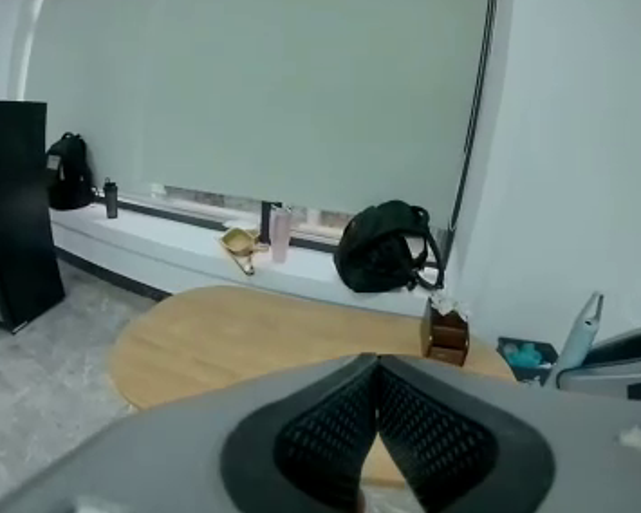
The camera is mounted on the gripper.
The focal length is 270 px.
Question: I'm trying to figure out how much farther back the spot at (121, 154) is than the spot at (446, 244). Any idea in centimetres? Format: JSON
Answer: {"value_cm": 24.6}

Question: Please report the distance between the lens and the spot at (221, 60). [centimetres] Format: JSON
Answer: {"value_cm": 111.5}

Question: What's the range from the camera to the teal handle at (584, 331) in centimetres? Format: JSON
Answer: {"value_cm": 14.9}

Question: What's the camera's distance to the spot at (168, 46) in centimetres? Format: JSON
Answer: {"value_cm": 114.6}

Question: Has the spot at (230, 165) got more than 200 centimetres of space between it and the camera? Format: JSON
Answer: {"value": false}

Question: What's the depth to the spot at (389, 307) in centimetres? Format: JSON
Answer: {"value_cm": 110.8}

